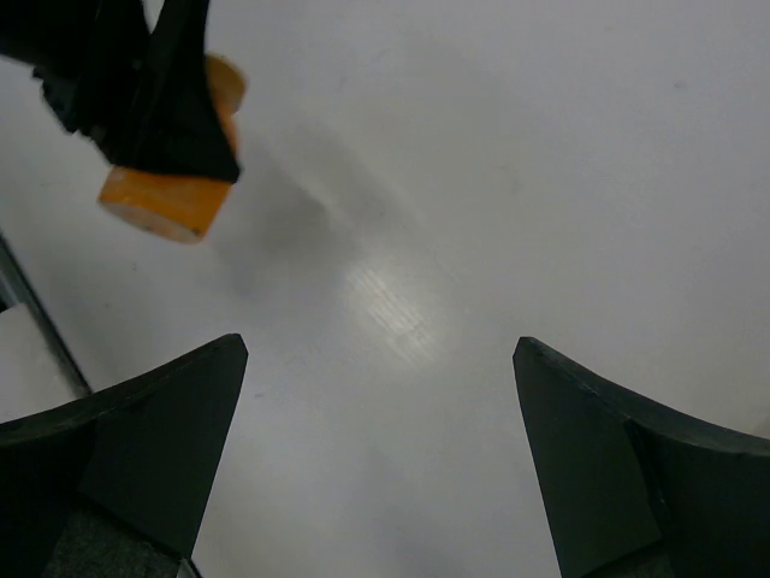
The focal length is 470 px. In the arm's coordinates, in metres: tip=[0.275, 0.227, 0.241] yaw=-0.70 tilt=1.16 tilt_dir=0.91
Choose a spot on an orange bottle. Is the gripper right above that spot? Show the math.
Orange bottle: pixel (175, 207)
Where the gripper would land: (417, 392)
Offset right in the image ~ -0.134 m
Offset up in the image ~ 0.097 m
Image right, in the arm's axes = (cos(yaw), sin(yaw)) = (cos(-0.70), sin(-0.70)) = (0.765, -0.644)
Image up, in the arm's axes = (-sin(yaw), cos(yaw)) = (0.644, 0.765)
Move = offset right * image right + offset up * image up = -0.134 * (0.765, -0.644) + 0.097 * (0.644, 0.765) = (-0.040, 0.161) m
New position = tip + move = (0.275, 0.227) + (-0.040, 0.161) = (0.235, 0.388) m
Distance to move = sqrt((-0.040)**2 + 0.161**2) = 0.166 m
Lined up (within 0.02 m)? 0.166 >= 0.02, so no
